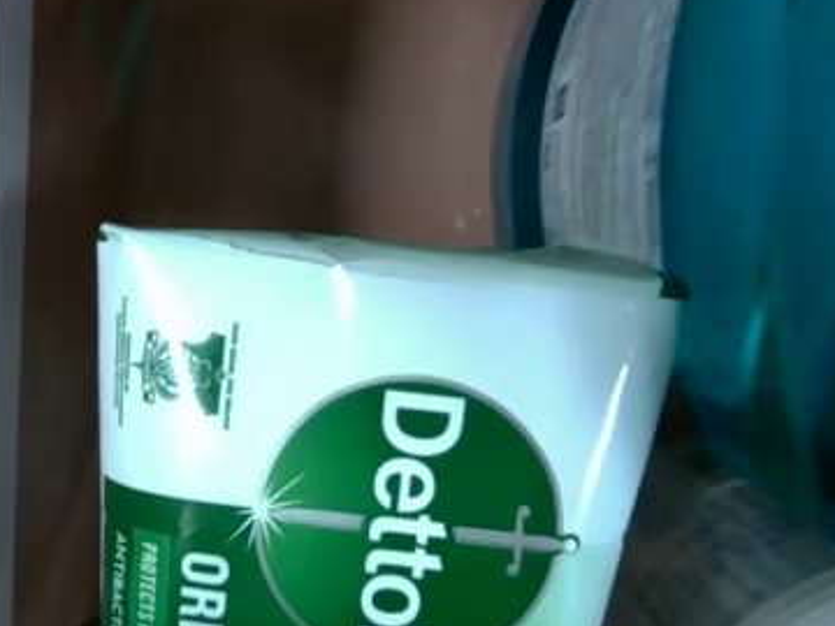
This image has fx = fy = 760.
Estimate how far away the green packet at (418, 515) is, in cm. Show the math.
Actual size ≈ 4.8 cm
Edge pixels: (102, 512), (626, 518)
Size in pixels = √((626 - 102)² + (518 - 512)²) = 524 px
Distance = focal length × actual size / size in pixels = 760 × 4.8 / 524 = 7.0 cm
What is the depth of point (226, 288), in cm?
6.4
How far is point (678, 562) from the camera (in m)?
0.144
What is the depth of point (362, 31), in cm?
17.0
